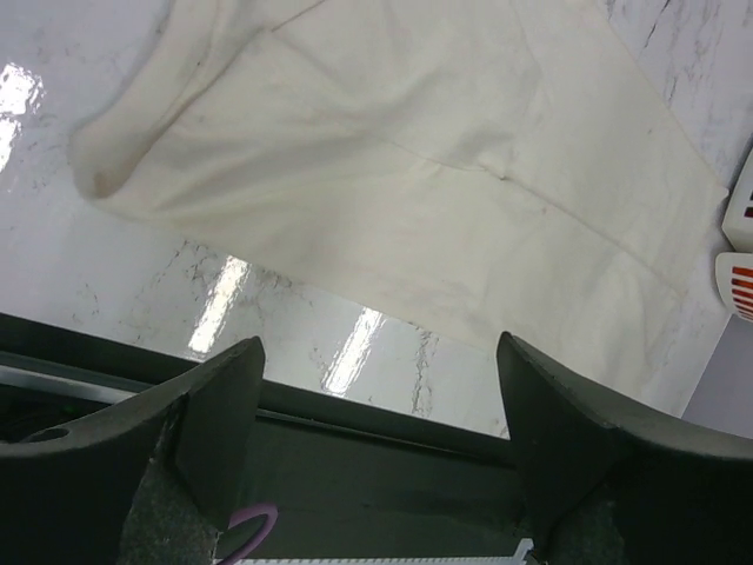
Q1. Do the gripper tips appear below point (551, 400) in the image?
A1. No.

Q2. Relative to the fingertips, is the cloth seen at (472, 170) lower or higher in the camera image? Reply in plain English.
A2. The cloth seen at (472, 170) is higher in the camera image.

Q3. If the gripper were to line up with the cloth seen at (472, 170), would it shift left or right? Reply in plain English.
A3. Right.

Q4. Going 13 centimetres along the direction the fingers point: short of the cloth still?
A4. yes

